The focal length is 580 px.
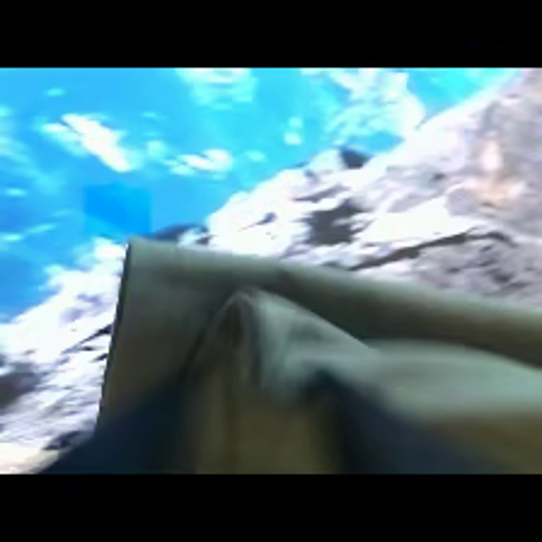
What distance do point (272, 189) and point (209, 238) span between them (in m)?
0.030

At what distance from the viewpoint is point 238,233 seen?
21.6cm

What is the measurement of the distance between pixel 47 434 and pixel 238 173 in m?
0.118

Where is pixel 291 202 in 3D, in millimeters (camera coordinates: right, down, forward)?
(14, -29, 219)

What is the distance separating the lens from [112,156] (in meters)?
0.206

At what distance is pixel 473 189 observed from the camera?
230 millimetres

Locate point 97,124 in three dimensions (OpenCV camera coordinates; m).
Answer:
(-0.055, -0.055, 0.205)

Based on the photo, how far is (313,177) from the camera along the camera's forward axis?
21.9 centimetres

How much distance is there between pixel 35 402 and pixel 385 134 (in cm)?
16.4

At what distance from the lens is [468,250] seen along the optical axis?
0.758 ft

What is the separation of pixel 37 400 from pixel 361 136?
0.154 m

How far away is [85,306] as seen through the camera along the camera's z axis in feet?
0.685

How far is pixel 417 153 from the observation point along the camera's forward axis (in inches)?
8.86

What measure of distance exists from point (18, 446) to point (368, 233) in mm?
151

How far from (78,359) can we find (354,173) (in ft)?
0.406

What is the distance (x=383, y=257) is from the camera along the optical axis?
226 mm

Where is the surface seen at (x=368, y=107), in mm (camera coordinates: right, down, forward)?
(44, -66, 220)

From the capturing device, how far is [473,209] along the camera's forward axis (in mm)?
230
